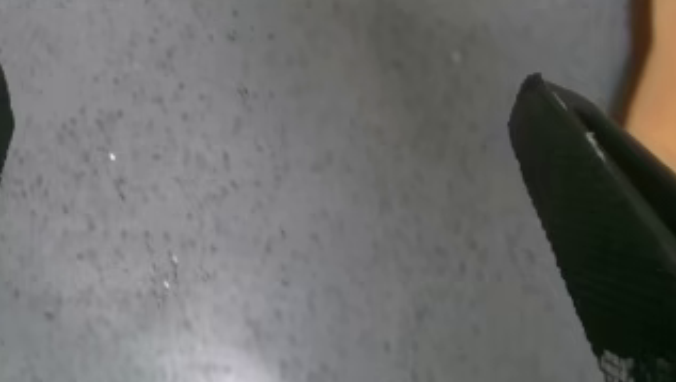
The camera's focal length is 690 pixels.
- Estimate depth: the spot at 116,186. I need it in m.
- 0.349 m
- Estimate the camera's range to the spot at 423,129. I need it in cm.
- 36.1 cm
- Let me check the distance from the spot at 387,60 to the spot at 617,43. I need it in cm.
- 11.3 cm
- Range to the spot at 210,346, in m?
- 0.351 m
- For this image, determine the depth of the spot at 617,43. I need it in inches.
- 14.5 in
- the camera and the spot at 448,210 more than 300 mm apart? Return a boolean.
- true
